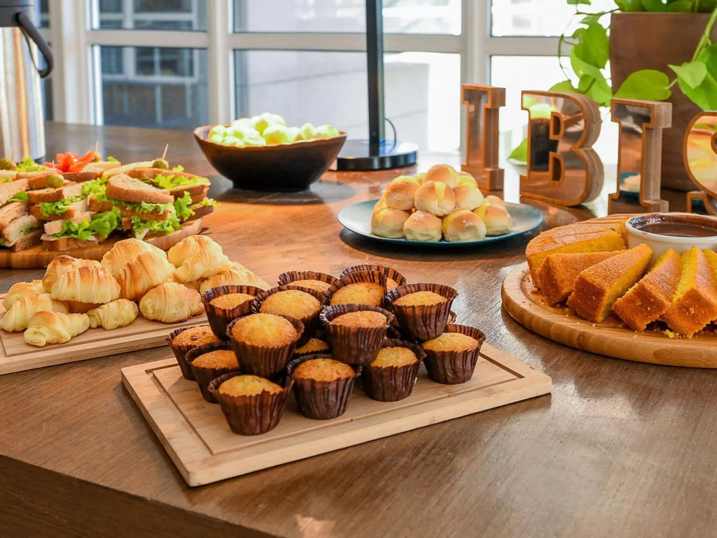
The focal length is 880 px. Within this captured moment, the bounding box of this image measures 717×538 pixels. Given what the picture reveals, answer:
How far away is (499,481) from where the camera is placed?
0.73 m

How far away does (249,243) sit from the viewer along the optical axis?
1.52 metres

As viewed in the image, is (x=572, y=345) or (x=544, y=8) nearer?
(x=572, y=345)

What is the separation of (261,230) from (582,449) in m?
0.94

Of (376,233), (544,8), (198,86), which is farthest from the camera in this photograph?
(198,86)

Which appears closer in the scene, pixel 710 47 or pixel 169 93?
pixel 710 47

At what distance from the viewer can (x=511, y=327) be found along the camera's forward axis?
3.62ft

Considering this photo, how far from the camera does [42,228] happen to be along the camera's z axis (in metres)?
1.45

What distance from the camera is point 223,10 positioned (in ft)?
13.5

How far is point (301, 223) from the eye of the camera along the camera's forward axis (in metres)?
1.67

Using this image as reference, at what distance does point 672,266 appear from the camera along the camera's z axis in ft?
3.33

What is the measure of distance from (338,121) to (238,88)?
0.52 m

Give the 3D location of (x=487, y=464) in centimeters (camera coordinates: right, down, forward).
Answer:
(11, 17, 76)

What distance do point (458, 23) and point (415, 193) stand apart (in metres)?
2.34

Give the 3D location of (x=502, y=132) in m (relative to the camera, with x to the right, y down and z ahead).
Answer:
(0.59, -0.56, 3.58)

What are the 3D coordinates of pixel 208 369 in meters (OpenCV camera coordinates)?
(-0.14, 0.09, 0.81)

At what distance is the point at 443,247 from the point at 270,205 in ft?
1.65

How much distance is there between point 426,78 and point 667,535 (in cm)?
326

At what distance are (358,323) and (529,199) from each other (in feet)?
3.78

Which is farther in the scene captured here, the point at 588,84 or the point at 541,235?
the point at 588,84

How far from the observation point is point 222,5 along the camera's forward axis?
409 cm

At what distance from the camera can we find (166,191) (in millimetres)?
1506

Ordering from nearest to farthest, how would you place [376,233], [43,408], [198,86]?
[43,408]
[376,233]
[198,86]
